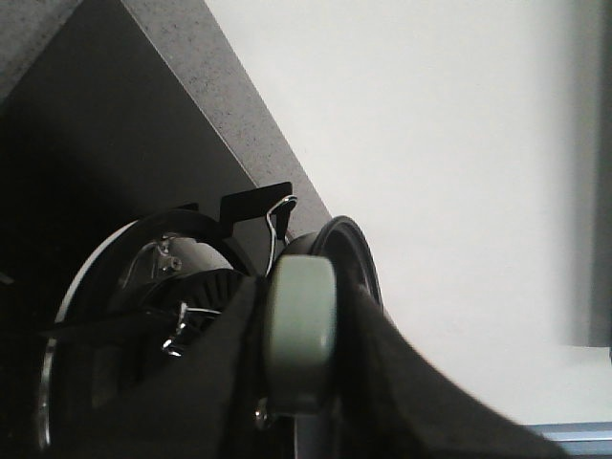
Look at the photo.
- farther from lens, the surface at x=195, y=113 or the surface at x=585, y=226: the surface at x=585, y=226
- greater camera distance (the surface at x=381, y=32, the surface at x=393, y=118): the surface at x=393, y=118
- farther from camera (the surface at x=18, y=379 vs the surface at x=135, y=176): the surface at x=135, y=176
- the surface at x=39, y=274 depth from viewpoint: 0.191 meters
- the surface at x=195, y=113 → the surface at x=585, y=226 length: 0.449 meters
